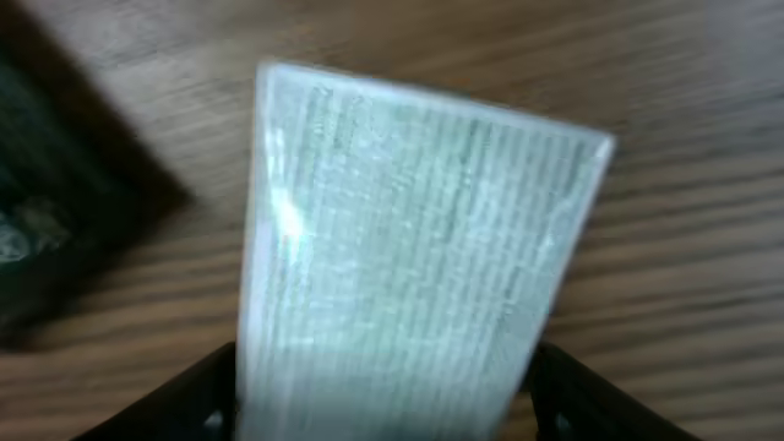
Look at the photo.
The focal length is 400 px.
<question>Please report the left/right offset of the pale box near column 404, row 270 from the gripper.</question>
<answer>0.003 m right</answer>
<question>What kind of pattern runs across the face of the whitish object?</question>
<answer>It has fine, closely spaced parallel lines.</answer>
<question>Determine the vertical component, in the gripper camera image, of the pale box near column 404, row 270's offset from the gripper's pointing line.</question>
<answer>0.030 m up</answer>
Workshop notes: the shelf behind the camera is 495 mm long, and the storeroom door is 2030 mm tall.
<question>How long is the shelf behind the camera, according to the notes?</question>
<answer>495 mm</answer>
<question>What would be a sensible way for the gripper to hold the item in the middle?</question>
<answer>Gently, by its two opposite sides.</answer>
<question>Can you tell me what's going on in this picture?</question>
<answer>A blurry close-up shows a pale, box-like object between two black gripper fingers above a brown wood-look surface, with something dark at the left edge.</answer>
